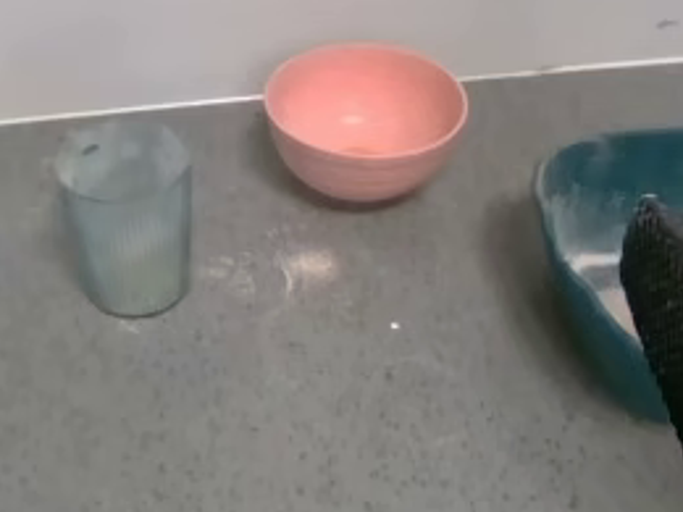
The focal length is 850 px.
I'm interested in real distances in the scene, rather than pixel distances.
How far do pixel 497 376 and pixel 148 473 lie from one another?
221 millimetres

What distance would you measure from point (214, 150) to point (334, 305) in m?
0.191

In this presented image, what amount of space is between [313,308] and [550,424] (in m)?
0.163

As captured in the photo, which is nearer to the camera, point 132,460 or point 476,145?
point 132,460

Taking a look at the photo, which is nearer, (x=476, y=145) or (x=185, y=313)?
(x=185, y=313)

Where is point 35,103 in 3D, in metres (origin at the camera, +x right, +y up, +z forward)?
(-0.262, 0.130, 0.696)

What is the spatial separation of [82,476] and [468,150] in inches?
15.88

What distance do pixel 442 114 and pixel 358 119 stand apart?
0.238 ft

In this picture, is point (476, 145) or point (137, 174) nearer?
point (137, 174)

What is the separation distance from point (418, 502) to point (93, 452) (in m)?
0.185

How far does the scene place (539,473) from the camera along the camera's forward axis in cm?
49.3

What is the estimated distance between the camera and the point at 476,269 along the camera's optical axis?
0.606 m

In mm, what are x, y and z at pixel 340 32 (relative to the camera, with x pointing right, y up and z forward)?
(-4, 188, 722)

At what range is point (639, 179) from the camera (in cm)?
60.5

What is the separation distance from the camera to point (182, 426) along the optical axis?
1.616 ft

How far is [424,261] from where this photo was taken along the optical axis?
1.998 ft

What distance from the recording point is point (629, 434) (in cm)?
51.8

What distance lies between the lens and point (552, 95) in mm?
768

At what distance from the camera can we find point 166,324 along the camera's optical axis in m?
0.550

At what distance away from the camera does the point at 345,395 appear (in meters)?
0.520

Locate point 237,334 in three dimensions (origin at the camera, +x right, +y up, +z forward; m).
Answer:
(-0.069, -0.051, 0.547)
